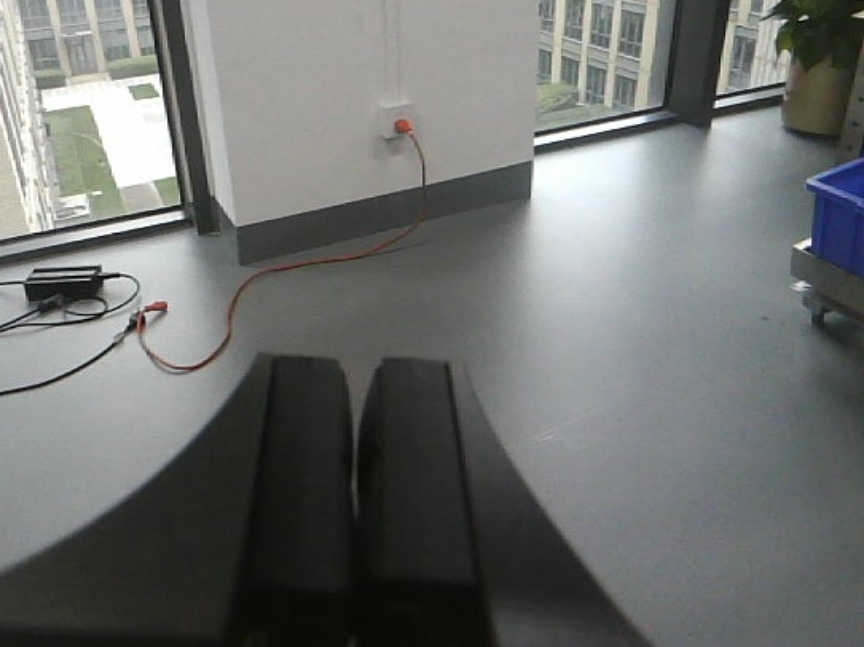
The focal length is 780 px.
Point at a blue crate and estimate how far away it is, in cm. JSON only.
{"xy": [837, 230], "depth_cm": 149.1}
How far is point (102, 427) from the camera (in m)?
1.498
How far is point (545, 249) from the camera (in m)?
2.030
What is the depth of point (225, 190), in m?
2.054
